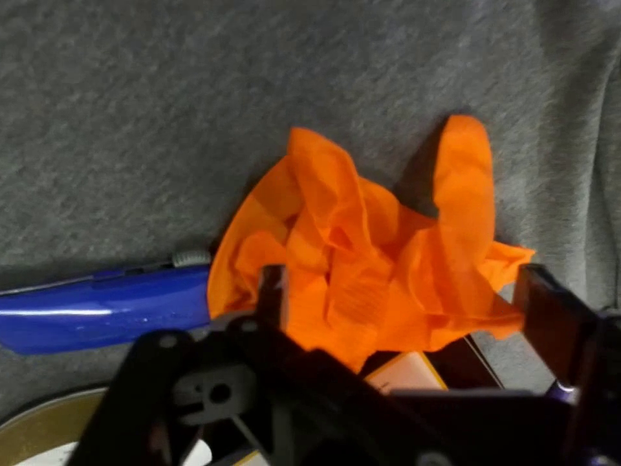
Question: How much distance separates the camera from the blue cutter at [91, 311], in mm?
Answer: Roughly 151 mm.

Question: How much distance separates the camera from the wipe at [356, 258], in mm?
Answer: Roughly 159 mm.

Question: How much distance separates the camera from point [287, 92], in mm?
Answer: Roughly 141 mm.

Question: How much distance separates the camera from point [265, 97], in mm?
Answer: Roughly 139 mm.

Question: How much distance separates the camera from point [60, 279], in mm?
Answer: Roughly 153 mm.

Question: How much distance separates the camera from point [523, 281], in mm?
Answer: Roughly 156 mm.

